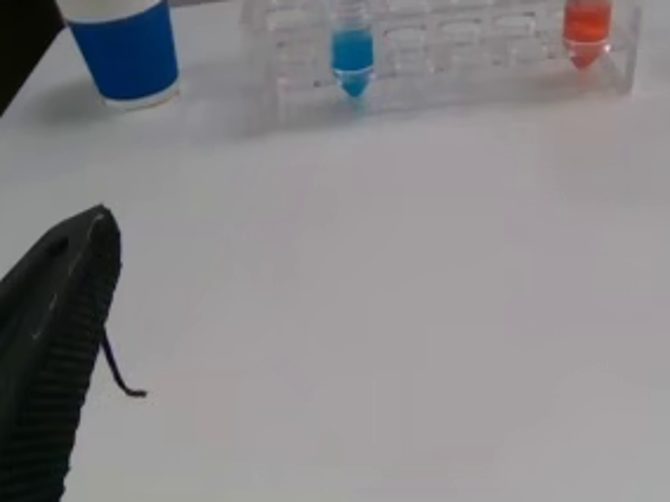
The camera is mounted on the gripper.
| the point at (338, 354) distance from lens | 338 millimeters |
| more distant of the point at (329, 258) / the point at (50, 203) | The point at (50, 203) |
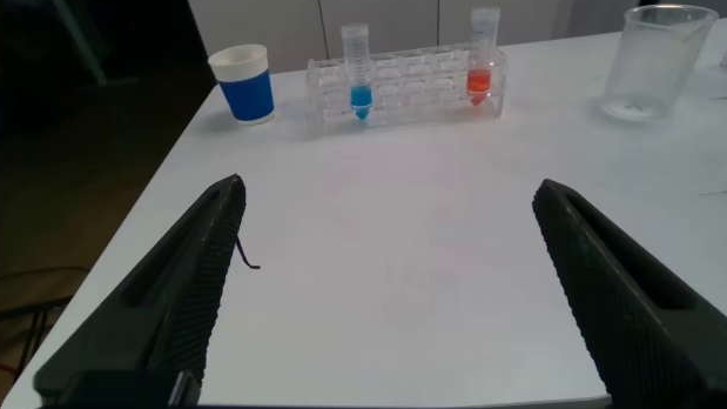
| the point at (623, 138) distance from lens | 418 millimeters |
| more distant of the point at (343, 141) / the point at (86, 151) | The point at (86, 151) |
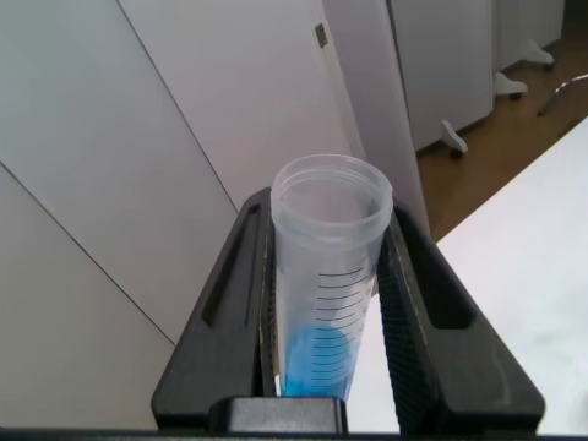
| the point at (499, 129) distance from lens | 1800 millimeters |
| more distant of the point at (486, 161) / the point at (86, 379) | The point at (486, 161) |
